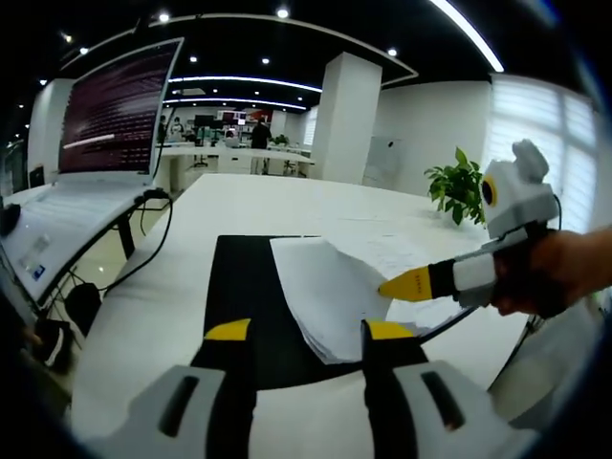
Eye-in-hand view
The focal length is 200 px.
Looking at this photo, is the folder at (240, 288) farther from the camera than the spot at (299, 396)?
Yep.
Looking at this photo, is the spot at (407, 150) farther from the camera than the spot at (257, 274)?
Yep.
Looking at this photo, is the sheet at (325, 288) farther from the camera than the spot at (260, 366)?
Yep.
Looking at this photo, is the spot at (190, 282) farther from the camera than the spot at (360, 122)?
Nope.
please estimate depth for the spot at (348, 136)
About 273.4 cm.
